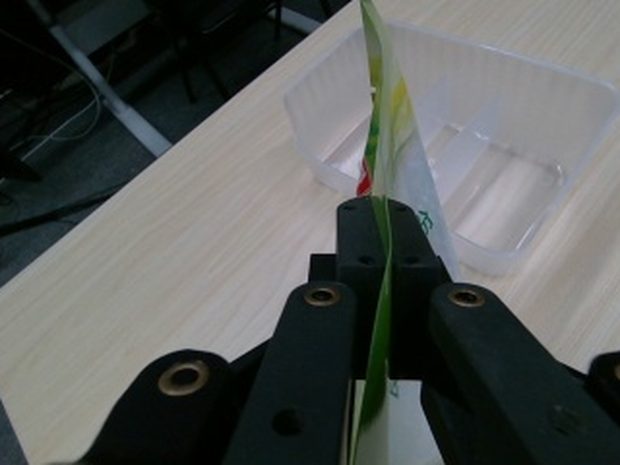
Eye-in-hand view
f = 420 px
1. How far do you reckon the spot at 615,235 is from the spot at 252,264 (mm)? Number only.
306
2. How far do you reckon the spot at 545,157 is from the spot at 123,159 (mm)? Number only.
1517
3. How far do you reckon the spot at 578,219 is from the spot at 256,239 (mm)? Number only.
283
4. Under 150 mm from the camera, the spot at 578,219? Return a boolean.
False
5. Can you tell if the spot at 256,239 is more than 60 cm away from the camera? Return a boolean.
False
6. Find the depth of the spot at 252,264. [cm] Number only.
39.5
